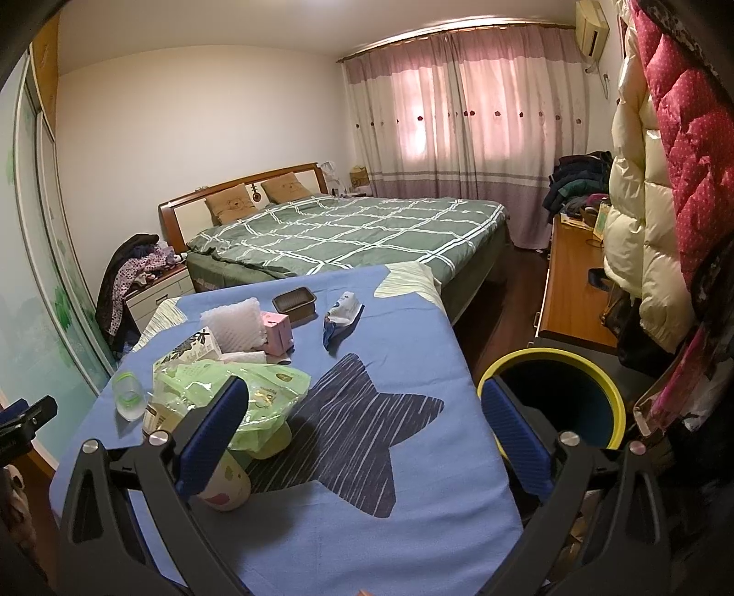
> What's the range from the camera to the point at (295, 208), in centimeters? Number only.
255
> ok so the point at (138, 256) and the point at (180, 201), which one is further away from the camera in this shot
point at (180, 201)
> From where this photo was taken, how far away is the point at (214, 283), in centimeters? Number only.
172
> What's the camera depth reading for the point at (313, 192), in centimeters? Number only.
313
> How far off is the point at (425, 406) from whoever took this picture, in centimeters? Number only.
29
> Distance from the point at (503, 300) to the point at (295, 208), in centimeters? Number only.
202
